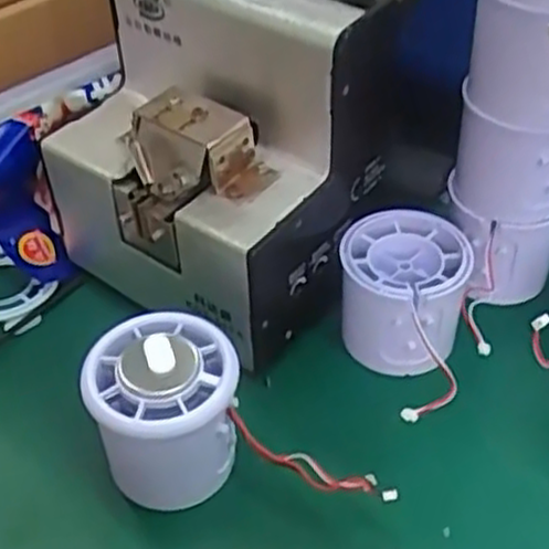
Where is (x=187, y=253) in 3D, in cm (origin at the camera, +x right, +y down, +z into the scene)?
(-3.6, -0.9, 35.2)

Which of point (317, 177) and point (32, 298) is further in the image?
point (32, 298)

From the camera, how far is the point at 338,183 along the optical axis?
1.168 ft

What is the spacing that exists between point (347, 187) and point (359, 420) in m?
0.098

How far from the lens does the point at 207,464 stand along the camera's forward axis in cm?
32.0

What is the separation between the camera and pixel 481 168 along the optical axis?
0.367 m

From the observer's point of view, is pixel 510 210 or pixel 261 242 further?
pixel 510 210

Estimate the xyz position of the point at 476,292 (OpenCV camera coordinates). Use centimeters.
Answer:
(9.0, 0.8, 38.0)

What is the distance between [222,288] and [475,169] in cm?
12.2

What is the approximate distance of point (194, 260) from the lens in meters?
0.352

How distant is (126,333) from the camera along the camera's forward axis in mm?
324

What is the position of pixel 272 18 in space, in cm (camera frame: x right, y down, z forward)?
(-0.1, -9.9, 32.2)

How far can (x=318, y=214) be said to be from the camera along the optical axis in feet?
1.160

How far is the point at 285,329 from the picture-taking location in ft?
1.223

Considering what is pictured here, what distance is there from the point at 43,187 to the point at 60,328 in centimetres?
7.0

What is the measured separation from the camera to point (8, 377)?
0.374 m

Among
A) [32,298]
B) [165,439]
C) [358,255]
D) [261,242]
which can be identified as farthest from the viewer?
[32,298]

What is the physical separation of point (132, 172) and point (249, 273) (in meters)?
0.072

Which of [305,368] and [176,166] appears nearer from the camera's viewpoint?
[176,166]

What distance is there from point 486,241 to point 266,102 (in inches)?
4.63

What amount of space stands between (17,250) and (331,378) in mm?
169

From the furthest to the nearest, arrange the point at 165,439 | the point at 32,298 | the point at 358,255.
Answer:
the point at 32,298
the point at 358,255
the point at 165,439

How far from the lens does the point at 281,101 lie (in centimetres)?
34.6
